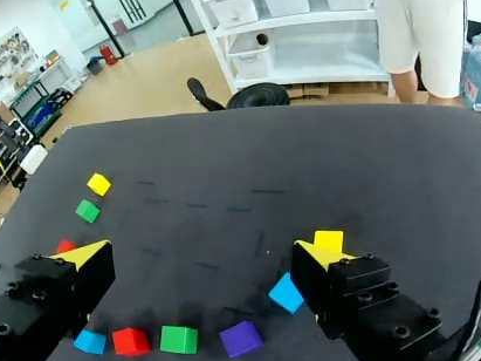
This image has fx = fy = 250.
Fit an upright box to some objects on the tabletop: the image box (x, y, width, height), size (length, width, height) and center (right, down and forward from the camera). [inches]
- green cube: [160, 326, 38, 28], [1.3, 1.2, 1.2], [-2.2, 7.0, 8.8] in
- red cube: [112, 328, 39, 28], [1.5, 1.3, 1.2], [-4.7, 7.9, 9.0] in

